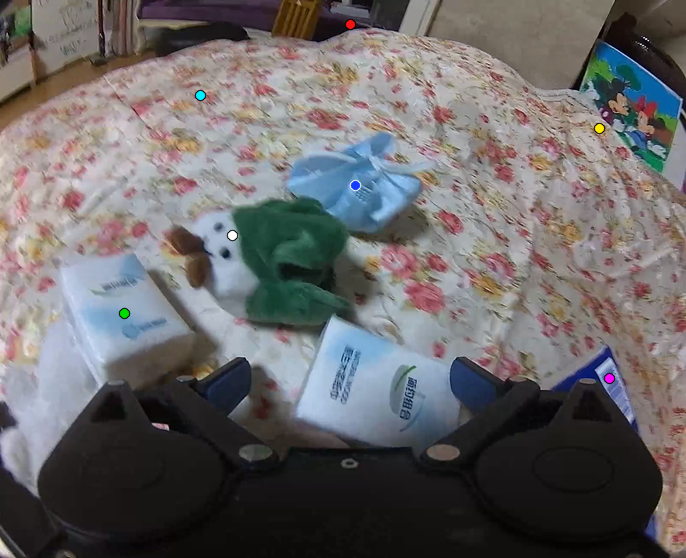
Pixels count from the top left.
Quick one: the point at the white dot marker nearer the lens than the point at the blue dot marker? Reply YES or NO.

YES

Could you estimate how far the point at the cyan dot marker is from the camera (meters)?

About 0.304m.

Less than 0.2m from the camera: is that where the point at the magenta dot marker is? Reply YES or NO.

YES

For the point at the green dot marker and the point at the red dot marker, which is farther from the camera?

The point at the red dot marker, by depth.

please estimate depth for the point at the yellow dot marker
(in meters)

It's about 0.362m away.

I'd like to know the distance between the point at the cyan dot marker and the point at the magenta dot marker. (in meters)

roughly 0.454m

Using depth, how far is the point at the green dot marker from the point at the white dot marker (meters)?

Looks like 0.066m.

